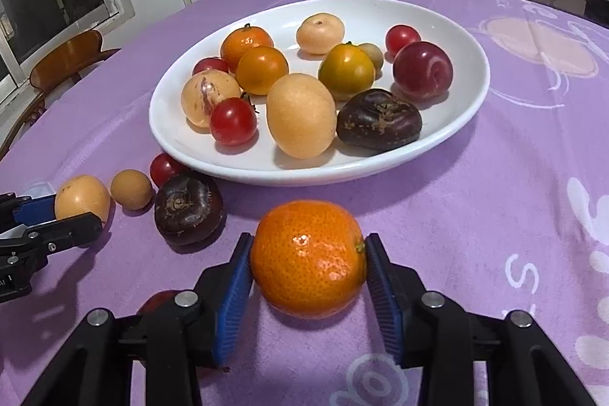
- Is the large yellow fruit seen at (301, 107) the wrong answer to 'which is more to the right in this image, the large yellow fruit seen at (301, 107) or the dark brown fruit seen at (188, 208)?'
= no
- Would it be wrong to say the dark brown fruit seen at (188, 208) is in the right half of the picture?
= yes
